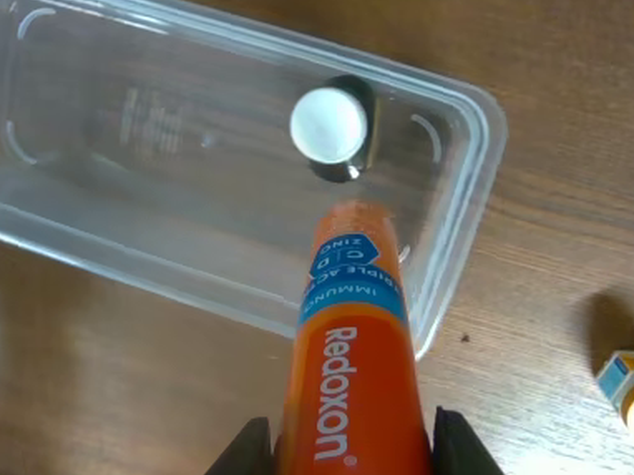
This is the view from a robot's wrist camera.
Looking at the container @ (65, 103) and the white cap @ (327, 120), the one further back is the container.
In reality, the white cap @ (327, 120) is 31 mm wide.
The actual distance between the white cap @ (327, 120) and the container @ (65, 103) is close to 228 mm.
